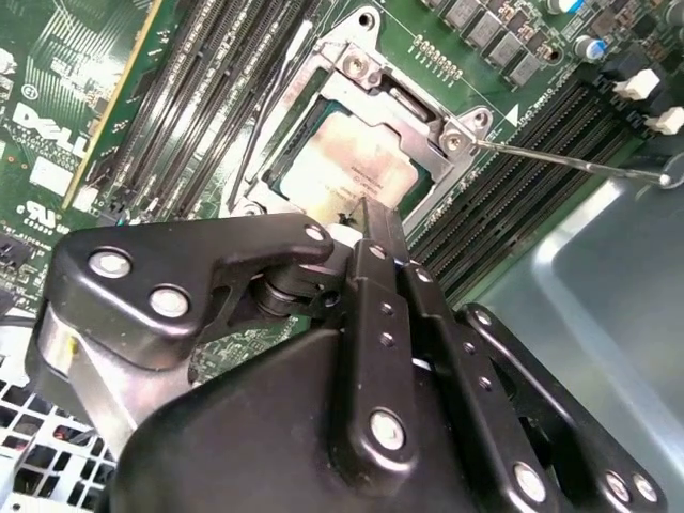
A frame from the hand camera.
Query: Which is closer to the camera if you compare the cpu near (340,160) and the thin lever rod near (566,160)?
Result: thin lever rod
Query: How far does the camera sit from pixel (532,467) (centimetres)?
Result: 6.8
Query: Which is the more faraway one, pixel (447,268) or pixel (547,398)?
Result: pixel (447,268)
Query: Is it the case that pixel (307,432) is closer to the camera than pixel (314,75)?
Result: Yes.
